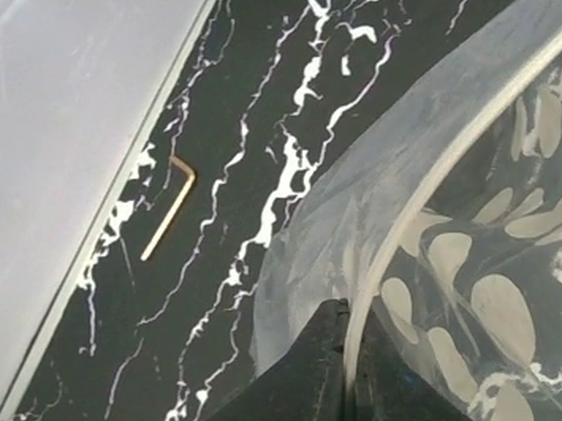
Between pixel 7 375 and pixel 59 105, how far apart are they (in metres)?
0.18

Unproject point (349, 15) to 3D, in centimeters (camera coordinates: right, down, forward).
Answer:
(3.9, -10.7, 38.0)

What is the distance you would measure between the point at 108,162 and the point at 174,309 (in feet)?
0.34

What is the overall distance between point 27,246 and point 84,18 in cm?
14.5

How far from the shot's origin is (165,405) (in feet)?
1.30

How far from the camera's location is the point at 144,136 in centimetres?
42.8

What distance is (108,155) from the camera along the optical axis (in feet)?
1.44

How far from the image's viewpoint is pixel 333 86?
0.38 m

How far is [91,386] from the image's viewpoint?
421mm

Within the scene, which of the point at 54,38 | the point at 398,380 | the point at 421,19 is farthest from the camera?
the point at 54,38

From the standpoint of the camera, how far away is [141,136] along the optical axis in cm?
42.8

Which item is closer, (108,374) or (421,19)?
(421,19)

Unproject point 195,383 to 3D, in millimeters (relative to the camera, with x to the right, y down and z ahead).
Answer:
(-47, 98, 391)

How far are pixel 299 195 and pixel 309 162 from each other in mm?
19

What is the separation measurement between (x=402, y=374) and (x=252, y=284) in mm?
286

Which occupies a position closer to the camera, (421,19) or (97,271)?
(421,19)

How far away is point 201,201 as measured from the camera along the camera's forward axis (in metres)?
0.41

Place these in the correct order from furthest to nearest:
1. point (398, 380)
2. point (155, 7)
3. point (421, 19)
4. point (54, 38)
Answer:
point (155, 7)
point (54, 38)
point (421, 19)
point (398, 380)

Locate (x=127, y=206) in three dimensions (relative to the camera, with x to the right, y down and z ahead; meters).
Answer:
(-0.091, -0.002, 0.426)

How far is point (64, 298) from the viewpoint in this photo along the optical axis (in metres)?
0.44

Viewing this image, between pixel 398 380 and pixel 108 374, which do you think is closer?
pixel 398 380

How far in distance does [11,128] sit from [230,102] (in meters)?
0.12

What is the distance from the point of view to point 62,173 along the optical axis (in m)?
0.44
